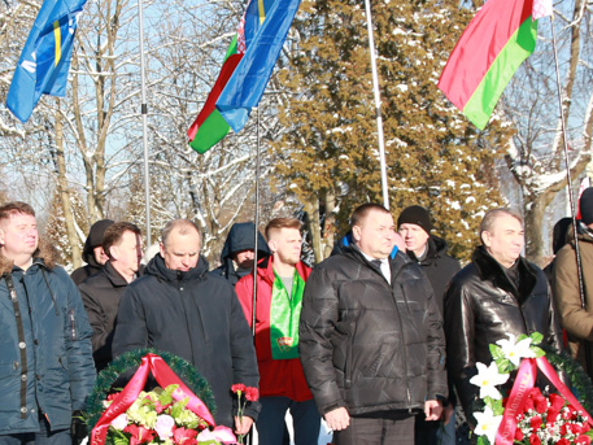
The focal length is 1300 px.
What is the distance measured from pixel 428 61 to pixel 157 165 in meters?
8.20

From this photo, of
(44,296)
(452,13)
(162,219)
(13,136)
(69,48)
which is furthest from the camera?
(162,219)

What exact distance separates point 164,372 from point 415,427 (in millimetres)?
1880

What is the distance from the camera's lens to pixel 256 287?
8640 millimetres

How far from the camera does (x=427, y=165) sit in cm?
2739

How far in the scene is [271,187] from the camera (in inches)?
1154

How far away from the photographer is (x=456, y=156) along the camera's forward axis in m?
27.7

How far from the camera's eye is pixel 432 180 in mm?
27329

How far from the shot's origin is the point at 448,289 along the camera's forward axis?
723 centimetres

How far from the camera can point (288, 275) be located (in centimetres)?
916

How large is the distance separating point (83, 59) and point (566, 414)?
21443 mm

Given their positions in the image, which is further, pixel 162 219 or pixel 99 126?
pixel 162 219

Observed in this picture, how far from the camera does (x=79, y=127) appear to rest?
2736 centimetres

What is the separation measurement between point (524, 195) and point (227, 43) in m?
10.3

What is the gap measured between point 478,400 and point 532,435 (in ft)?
2.09

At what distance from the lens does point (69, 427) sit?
20.8 ft

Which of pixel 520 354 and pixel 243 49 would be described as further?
pixel 243 49

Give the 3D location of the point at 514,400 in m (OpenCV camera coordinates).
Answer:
(1.02, 0.84, 6.35)

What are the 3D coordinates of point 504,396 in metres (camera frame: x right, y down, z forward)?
(1.05, 0.89, 6.83)

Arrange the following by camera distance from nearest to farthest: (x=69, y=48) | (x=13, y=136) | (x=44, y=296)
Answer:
(x=44, y=296) → (x=69, y=48) → (x=13, y=136)

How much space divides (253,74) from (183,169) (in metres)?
22.4

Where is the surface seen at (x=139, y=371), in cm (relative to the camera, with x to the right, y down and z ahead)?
(-74, 71, 614)

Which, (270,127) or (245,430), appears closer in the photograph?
(245,430)
